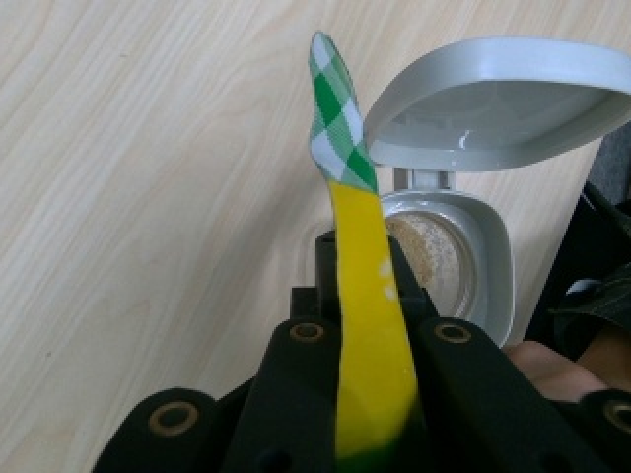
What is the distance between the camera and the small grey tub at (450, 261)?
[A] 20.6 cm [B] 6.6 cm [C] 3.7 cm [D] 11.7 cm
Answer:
[A] 20.6 cm
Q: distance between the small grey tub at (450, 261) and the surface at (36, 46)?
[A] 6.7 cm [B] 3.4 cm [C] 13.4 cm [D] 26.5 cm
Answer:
[D] 26.5 cm
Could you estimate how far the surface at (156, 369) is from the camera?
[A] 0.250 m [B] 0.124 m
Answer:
[A] 0.250 m
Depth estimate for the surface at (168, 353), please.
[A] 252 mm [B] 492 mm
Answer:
[A] 252 mm
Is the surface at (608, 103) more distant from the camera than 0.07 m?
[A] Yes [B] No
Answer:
[A] Yes
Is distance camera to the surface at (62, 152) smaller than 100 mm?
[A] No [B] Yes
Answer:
[A] No
